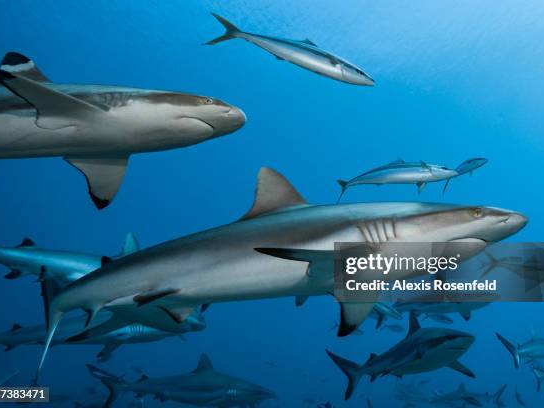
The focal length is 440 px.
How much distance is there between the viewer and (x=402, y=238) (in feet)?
8.66

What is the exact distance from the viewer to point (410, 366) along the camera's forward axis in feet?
17.3

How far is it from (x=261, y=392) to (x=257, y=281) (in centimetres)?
544

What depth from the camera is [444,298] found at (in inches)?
240

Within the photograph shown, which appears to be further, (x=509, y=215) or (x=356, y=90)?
(x=356, y=90)

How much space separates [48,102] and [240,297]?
66.5 inches

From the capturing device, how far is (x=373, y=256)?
2.71 metres

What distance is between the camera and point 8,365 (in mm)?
48425

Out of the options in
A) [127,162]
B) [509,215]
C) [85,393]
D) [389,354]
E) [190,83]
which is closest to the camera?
[509,215]

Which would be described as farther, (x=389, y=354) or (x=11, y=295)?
(x=11, y=295)

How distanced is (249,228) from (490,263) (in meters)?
3.83

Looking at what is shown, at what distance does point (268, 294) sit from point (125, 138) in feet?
4.75

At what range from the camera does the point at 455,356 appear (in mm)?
5422

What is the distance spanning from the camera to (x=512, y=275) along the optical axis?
498cm

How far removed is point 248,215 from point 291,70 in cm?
4020

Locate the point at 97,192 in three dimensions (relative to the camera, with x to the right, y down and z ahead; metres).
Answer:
(-1.49, -0.10, 3.82)

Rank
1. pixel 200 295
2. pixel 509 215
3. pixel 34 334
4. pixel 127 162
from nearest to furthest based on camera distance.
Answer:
pixel 509 215 → pixel 200 295 → pixel 127 162 → pixel 34 334

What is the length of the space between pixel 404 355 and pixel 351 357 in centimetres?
5790

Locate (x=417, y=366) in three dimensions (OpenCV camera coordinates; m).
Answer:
(1.75, 1.96, 5.33)

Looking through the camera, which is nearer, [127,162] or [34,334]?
[127,162]

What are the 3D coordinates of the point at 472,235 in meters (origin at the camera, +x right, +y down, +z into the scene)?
(1.17, 0.18, 2.58)

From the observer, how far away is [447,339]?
5109 millimetres

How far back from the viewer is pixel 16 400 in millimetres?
6477
